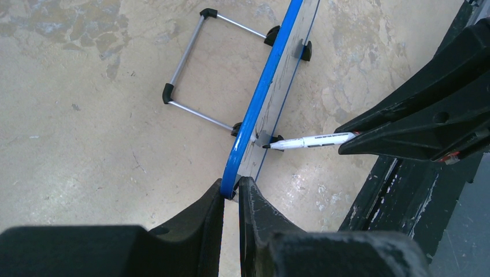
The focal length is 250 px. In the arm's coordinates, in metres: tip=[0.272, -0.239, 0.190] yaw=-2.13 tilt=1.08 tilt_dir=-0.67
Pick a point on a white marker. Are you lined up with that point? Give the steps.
White marker: at (319, 141)
Spot straight below the gripper: (215, 189)
Gap right in the picture ≈ 0.079 m
Gap up in the picture ≈ 0.038 m
Picture right, in the arm's axes = (cos(yaw), sin(yaw)) = (cos(-2.13), sin(-2.13)) = (-0.531, -0.848)
Picture up, in the arm's axes = (-sin(yaw), cos(yaw)) = (0.848, -0.531)
Move = gap right · picture right + gap up · picture up = 0.079 · (-0.531, -0.848) + 0.038 · (0.848, -0.531) = (-0.010, -0.087) m
Target = tip + move = (0.272, -0.239) + (-0.010, -0.087) = (0.262, -0.326) m
Distance to move = √((-0.010)² + (-0.087)²) = 0.088 m
Lined up (within 0.02 m)? 0.088 ≥ 0.02, so no
